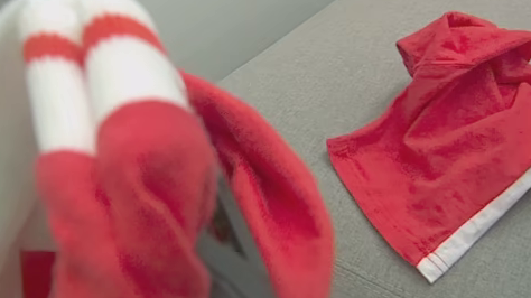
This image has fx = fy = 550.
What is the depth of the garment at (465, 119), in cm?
44.1
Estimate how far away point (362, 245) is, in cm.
41.7
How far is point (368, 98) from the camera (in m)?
0.550
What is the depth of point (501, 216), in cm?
40.6
